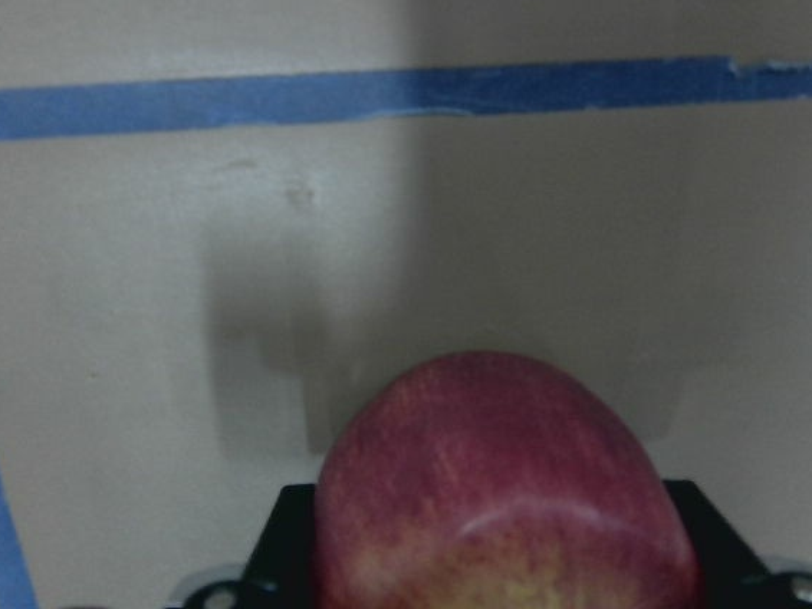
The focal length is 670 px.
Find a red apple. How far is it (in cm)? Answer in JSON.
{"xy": [485, 486], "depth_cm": 11.1}
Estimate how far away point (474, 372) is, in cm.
14.4
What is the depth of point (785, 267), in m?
0.163
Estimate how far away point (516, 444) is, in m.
0.118
